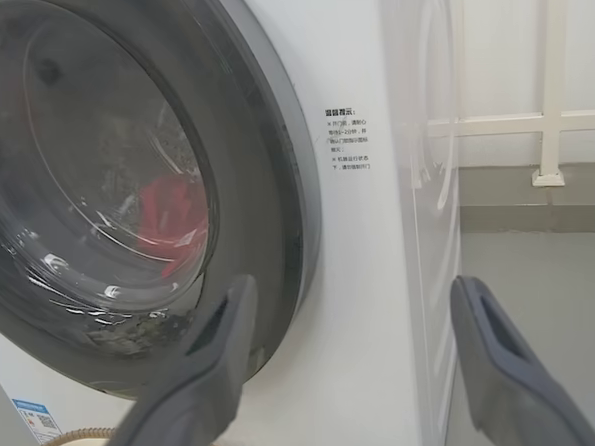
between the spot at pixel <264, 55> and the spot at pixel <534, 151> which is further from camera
the spot at pixel <534, 151>
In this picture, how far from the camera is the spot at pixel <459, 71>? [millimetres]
1013 mm
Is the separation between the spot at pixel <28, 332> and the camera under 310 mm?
no
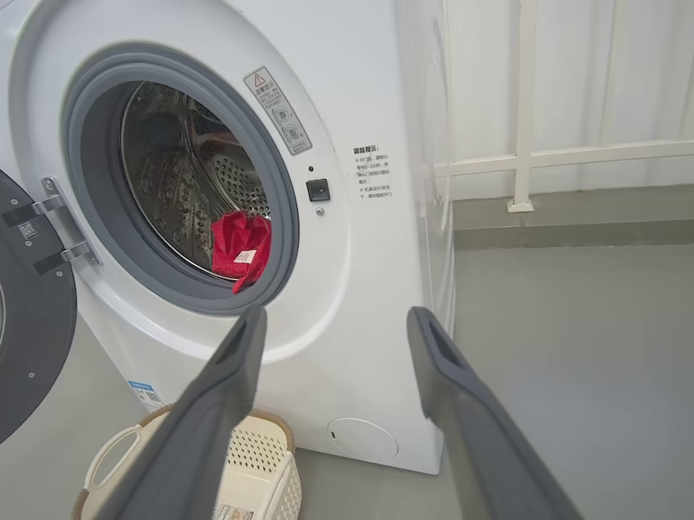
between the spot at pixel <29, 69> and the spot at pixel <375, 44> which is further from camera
the spot at pixel <29, 69>
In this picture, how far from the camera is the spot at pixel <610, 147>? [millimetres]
902 mm
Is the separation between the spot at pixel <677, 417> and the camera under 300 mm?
no
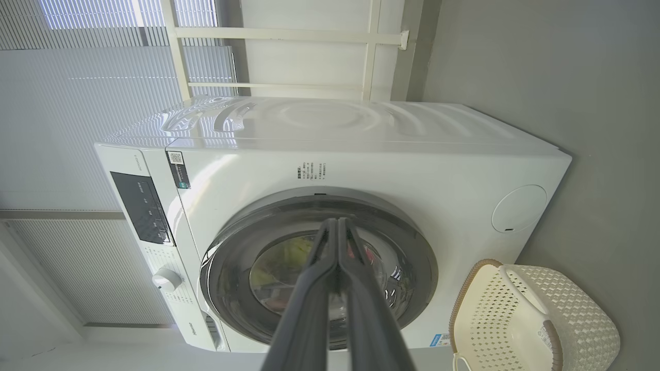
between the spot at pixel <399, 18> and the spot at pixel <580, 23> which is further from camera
the spot at pixel <399, 18>
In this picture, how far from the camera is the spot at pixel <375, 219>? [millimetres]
384 mm
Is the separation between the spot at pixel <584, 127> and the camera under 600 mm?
yes
